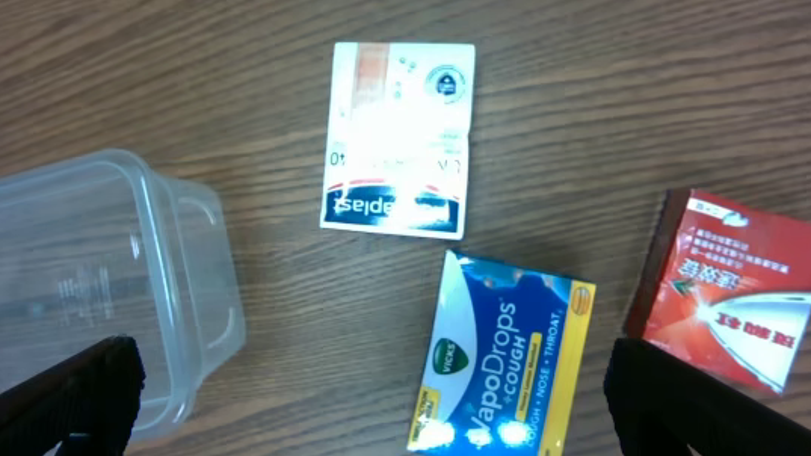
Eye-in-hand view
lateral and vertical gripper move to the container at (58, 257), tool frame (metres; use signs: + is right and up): -0.218, -0.116
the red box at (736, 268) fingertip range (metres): 0.243
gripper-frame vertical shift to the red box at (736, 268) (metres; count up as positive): -0.070
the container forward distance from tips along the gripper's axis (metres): 0.216
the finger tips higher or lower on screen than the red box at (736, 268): lower
